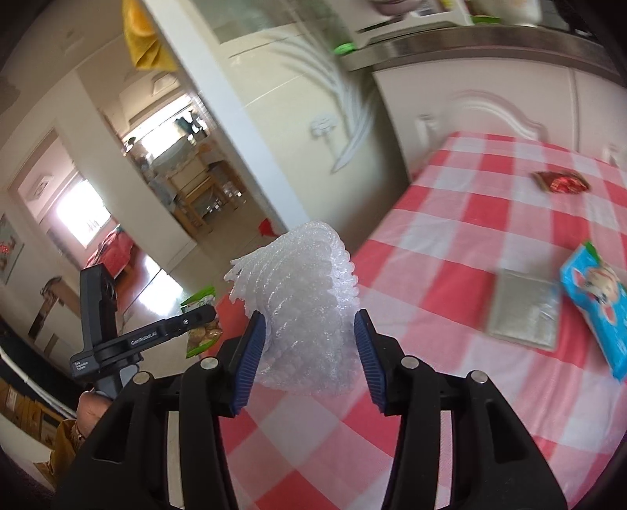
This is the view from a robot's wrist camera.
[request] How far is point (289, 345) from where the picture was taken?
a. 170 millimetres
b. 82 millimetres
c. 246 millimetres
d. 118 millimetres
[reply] d.
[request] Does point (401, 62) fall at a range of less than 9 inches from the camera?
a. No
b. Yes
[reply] a.
